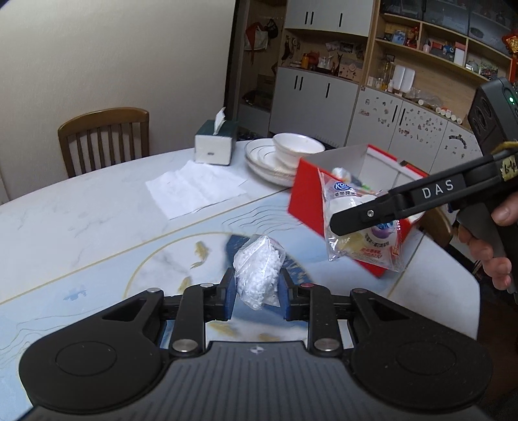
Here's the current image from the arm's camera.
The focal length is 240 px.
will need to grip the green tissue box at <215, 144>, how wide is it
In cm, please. My estimate is 9.3 centimeters.
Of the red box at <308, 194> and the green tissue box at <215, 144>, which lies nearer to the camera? The red box is in front.
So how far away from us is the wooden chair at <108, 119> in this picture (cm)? The depth is 88.6 centimeters.
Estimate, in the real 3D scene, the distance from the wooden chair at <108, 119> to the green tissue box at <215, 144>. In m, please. Straight line: 0.730 meters.
